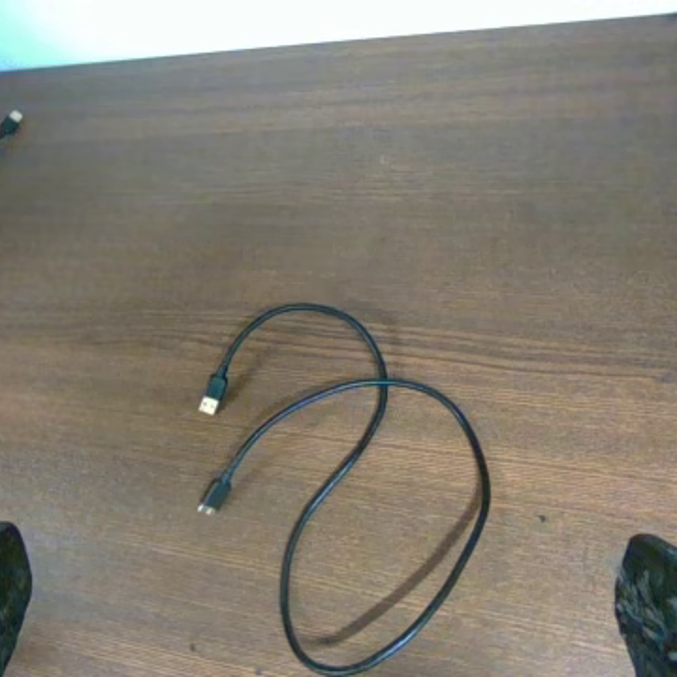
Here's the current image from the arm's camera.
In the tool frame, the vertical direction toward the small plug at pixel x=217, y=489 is down.
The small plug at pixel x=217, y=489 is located 378 millimetres from the end effector's fingertips.
